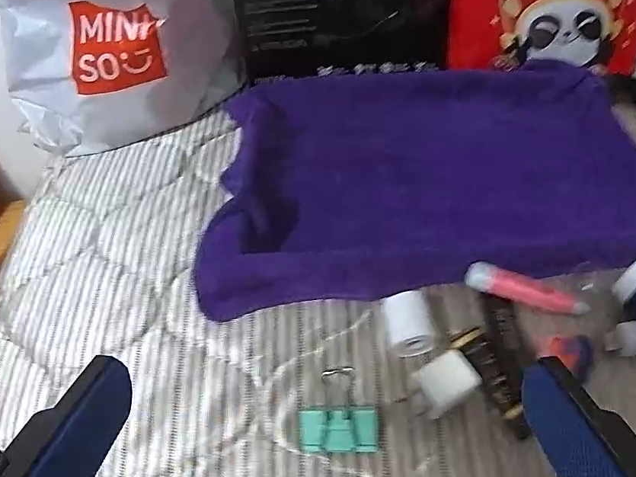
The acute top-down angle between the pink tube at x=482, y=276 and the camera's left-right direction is 18°.
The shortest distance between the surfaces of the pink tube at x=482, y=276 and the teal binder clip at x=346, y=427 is 3.6 inches.
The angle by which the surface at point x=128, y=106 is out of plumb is 17°.
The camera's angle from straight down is 40°.
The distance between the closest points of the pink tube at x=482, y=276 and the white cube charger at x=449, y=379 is 2.0 inches.
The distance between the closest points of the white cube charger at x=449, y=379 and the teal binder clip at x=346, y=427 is 1.0 inches.
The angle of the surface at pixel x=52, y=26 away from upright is 9°.
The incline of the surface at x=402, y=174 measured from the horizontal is 0°.
